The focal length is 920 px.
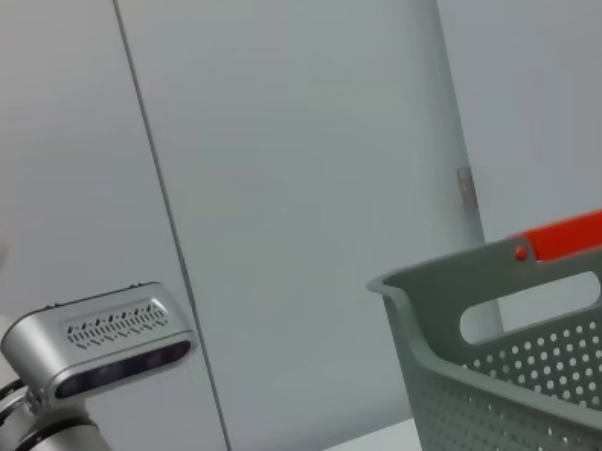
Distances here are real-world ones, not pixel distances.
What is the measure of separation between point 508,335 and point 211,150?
0.36m

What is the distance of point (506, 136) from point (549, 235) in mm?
240

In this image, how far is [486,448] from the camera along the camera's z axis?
46.1 centimetres

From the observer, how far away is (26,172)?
81.6 cm

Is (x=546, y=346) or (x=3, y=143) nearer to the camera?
(x=546, y=346)

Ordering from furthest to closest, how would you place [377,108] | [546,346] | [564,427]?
[377,108], [546,346], [564,427]

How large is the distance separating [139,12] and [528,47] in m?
0.34

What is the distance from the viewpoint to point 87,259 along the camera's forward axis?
2.740ft

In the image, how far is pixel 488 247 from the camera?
2.030 feet

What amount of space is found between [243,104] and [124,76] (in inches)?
4.38

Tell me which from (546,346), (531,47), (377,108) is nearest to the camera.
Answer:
(546,346)

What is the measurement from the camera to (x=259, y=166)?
879 mm

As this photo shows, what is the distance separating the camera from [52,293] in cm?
82.7

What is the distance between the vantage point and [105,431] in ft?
2.77

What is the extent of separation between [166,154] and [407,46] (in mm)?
262

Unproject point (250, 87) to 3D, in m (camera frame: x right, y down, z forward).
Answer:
(-0.047, -0.130, 0.872)

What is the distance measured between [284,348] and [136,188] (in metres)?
0.21

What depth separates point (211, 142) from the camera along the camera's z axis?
0.86 meters

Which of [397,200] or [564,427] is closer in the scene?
[564,427]

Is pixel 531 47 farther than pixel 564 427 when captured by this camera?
Yes

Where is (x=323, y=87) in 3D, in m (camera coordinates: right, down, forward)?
(0.022, -0.133, 0.893)

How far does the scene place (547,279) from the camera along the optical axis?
0.63 meters

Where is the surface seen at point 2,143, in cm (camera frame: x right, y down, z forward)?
(-25.8, -7.0, 80.9)
